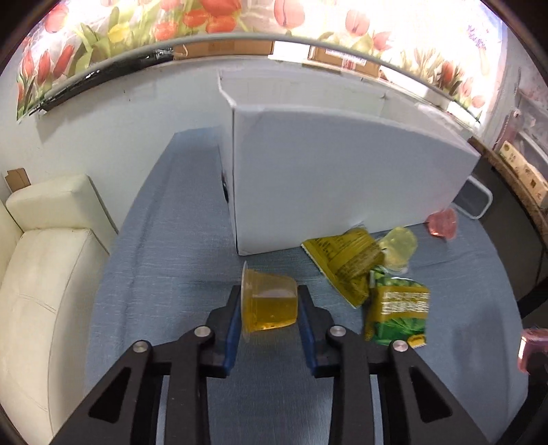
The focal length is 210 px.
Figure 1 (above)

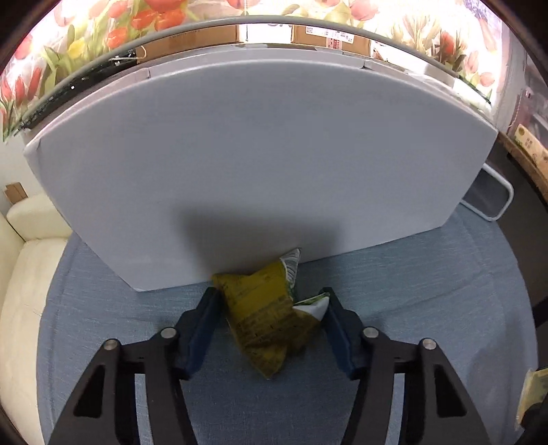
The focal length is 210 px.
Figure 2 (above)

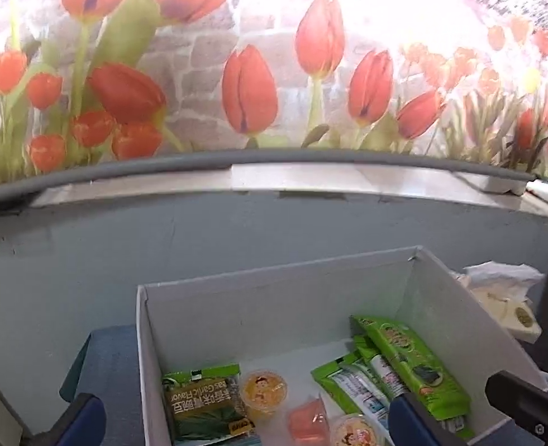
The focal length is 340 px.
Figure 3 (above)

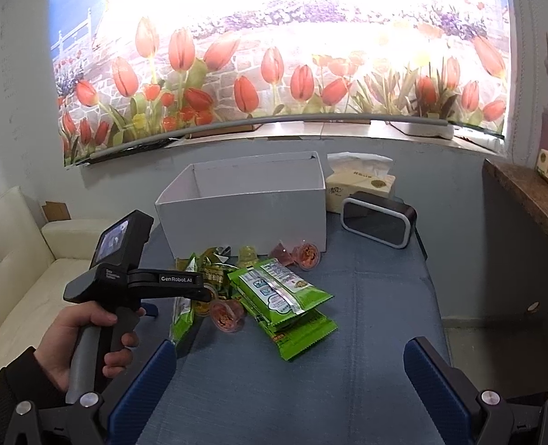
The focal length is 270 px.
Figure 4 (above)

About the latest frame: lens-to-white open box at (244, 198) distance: 42.6 cm
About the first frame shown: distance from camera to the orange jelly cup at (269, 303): 11.3 cm
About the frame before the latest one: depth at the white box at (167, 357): 29.5 cm
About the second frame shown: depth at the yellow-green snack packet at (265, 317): 9.0 cm
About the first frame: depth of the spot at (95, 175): 46.2 cm
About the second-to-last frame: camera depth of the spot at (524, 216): 50.7 cm
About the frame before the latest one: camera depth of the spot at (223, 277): 28.0 cm
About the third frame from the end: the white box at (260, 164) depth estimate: 7.0 cm
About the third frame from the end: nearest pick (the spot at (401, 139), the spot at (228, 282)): the spot at (401, 139)
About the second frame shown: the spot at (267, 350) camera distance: 9.2 cm
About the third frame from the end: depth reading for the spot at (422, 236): 15.7 cm
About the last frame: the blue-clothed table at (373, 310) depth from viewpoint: 34.5 cm
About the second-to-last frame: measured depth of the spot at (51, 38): 26.7 cm
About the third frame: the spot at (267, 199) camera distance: 43.5 cm
